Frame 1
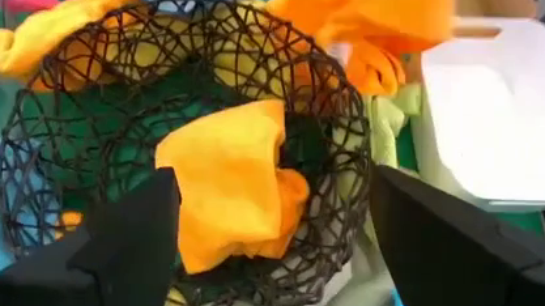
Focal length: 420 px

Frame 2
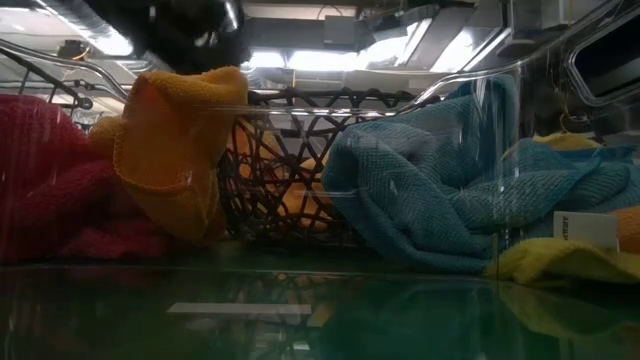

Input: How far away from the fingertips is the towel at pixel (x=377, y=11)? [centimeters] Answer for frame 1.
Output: 28.0
